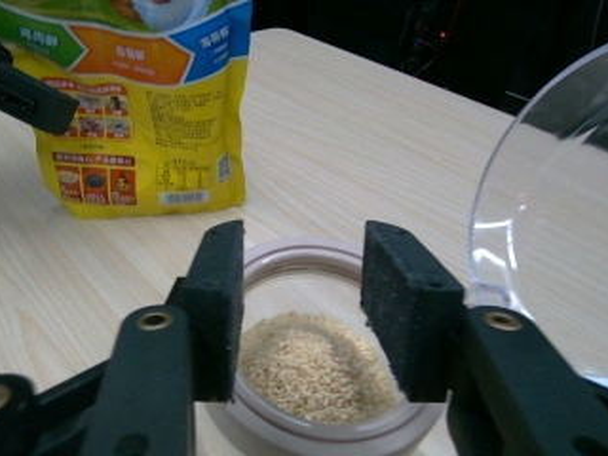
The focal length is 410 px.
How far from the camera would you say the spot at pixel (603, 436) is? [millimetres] 52 millimetres from the camera.
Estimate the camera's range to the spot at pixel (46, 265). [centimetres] Looks like 24.2 centimetres.
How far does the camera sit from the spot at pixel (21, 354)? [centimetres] The depth is 19.8 centimetres.
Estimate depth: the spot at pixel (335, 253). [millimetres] I'd estimate 153 millimetres.
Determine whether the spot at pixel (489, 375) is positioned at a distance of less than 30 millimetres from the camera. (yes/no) no
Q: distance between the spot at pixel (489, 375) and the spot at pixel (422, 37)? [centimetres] About 196.3 centimetres, straight-line.
